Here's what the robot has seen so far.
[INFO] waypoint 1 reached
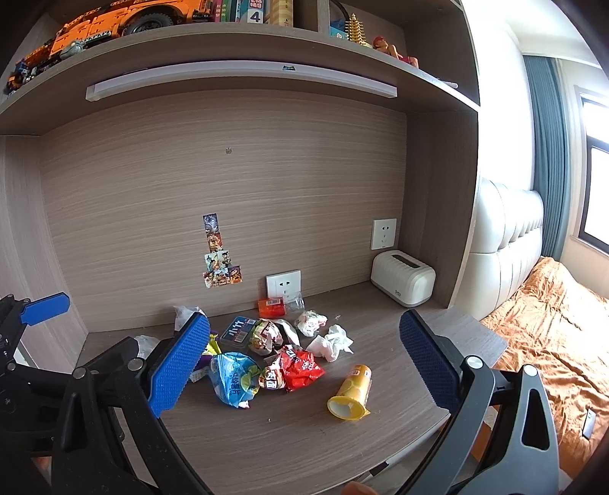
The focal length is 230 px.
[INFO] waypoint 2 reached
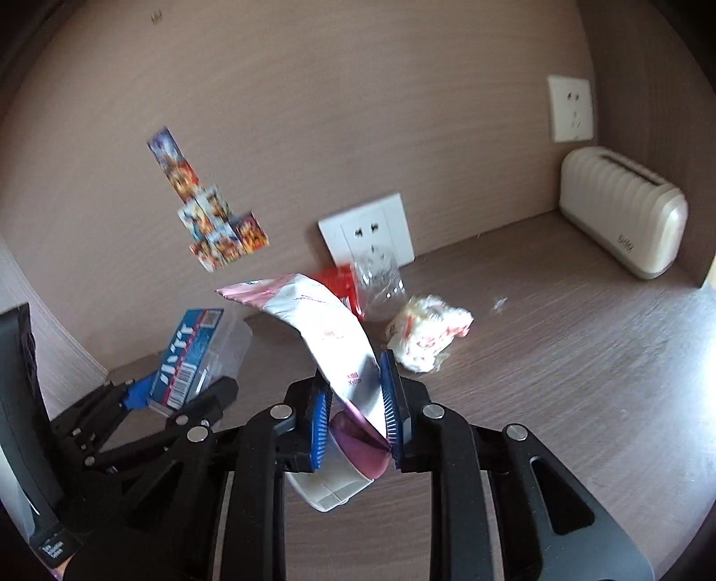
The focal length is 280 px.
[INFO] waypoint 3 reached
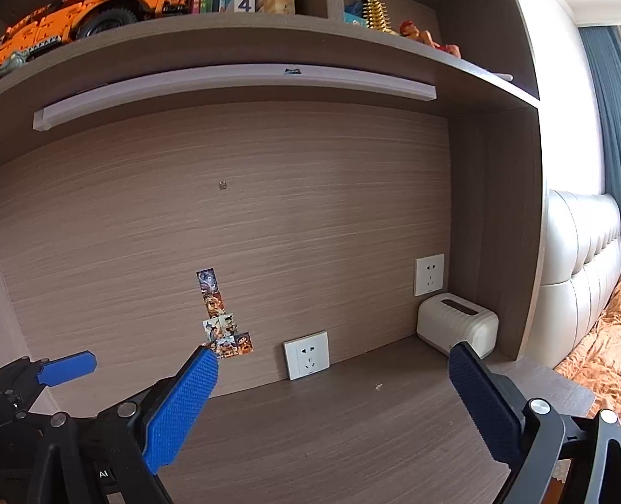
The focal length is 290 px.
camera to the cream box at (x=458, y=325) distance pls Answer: 48.6cm
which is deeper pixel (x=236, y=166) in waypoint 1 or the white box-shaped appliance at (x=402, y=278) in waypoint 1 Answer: The white box-shaped appliance at (x=402, y=278) in waypoint 1
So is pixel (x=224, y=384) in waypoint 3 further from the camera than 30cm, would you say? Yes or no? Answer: Yes
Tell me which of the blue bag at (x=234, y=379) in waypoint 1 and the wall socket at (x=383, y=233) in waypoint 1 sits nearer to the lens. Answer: The blue bag
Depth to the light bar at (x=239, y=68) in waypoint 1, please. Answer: 23.0cm
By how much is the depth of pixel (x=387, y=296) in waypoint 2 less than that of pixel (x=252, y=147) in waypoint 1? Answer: 19.3cm
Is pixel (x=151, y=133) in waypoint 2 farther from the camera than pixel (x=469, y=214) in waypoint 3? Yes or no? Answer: No
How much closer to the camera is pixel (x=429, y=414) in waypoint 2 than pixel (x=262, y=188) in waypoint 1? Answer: 38.9cm
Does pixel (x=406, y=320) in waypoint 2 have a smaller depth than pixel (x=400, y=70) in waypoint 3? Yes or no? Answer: Yes
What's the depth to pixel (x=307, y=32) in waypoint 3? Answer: 19.2cm
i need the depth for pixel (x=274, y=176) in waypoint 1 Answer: 46.4cm
